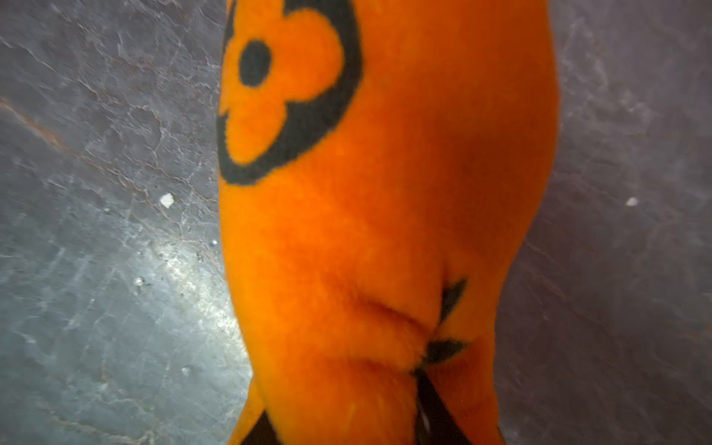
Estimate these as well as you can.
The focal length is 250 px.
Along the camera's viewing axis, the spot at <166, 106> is 5.6 inches out.
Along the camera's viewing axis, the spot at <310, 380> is 2.1 inches out.
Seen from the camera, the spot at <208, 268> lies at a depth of 5.5 inches.
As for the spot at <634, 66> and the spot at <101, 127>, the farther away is the spot at <634, 66>.
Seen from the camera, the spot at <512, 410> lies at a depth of 6.0 inches.
